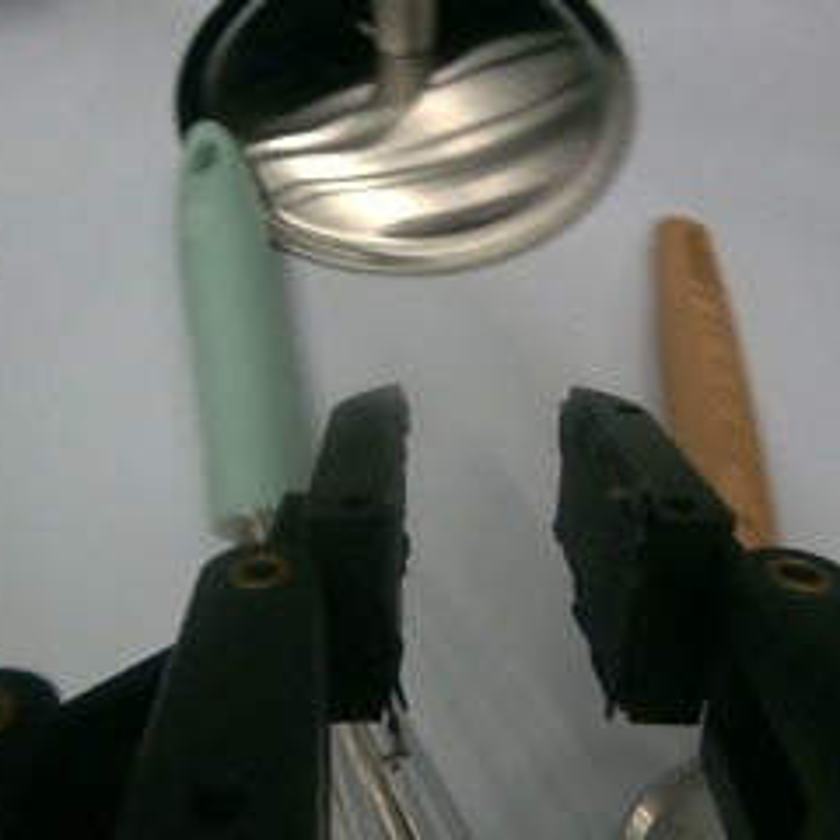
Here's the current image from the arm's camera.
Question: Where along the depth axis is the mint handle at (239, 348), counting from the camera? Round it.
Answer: Its depth is about 19 cm.

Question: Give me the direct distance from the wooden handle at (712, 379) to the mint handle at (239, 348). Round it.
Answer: 12 cm

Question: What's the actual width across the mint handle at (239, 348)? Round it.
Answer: 3 cm, roughly.

